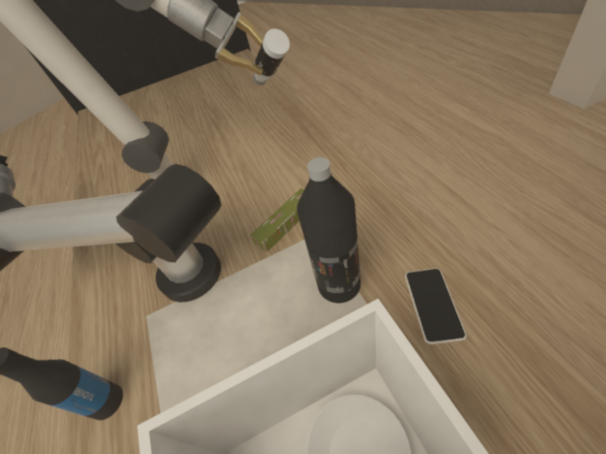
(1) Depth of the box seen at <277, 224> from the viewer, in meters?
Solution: ~0.757 m
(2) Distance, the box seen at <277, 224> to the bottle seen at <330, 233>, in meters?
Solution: ~0.293 m
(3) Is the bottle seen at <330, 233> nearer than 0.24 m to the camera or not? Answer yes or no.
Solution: No
